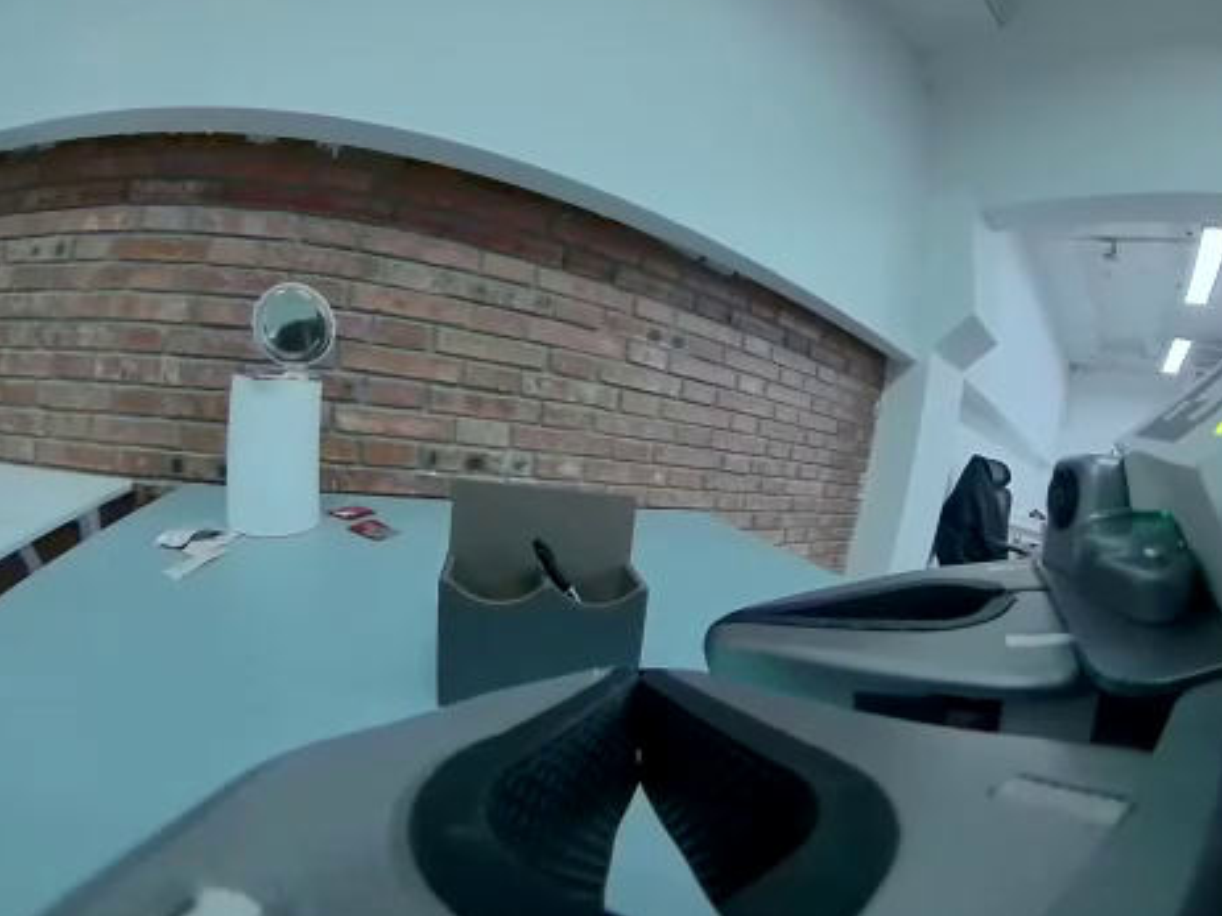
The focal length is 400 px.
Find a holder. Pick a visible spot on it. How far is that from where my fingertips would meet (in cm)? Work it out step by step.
Where the fingertips would meet: at (656, 664), depth ≈ 11.0 cm
Holder: at (539, 613), depth ≈ 27.3 cm
Ahead = object depth − fingertip depth = 27.3 − 11.0 = 16.3 cm
Right of the fingertips ≈ -7.2 cm
Down from the fingertips ≈ 4.1 cm
Straight-line distance = √(ahead² + right² + down²) = √(16.3² + (-7.2)² + 4.1²) = 18.3 cm
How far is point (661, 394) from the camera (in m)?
0.947
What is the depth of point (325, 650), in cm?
27.0
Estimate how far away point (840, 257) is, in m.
0.989
